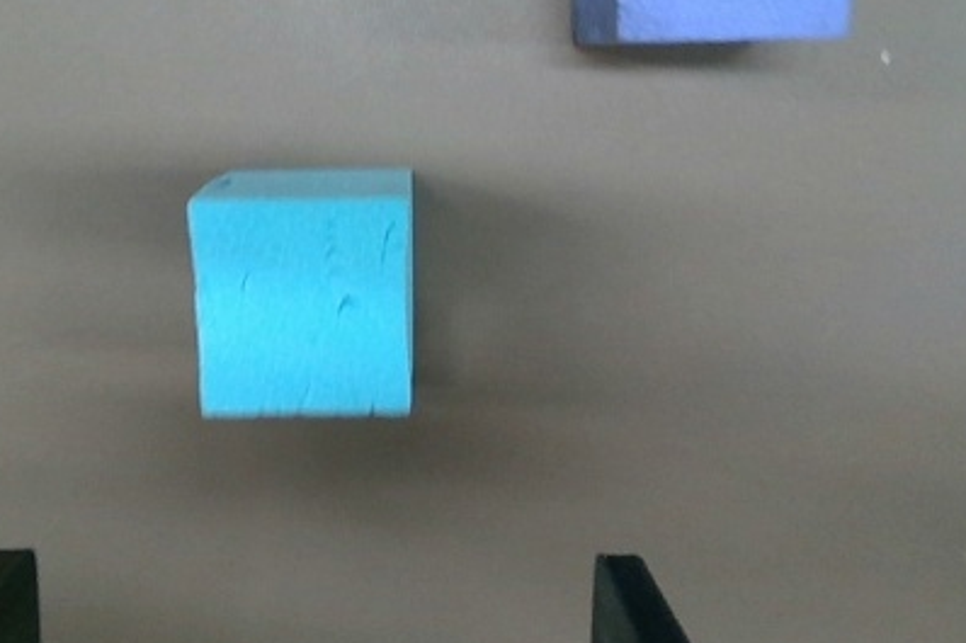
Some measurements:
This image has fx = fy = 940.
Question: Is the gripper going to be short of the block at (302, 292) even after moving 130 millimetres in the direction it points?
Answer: No.

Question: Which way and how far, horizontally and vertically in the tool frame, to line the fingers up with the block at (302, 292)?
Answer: 10 millimetres to the left, 35 millimetres up.

